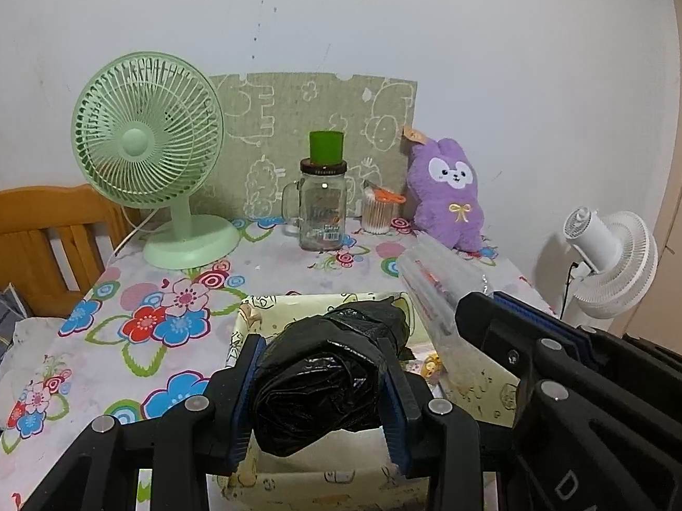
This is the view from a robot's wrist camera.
Moving the purple plush rabbit only sideways to close the gap with the green desk fan, does it go left or right?
Answer:
left
With columns numbered from the left edge, is the column shift that would bring the purple plush rabbit to the centre positive or negative?
Answer:
negative
Would the green desk fan sit on the left once the photo is rotated through 180 degrees?
Answer:
no
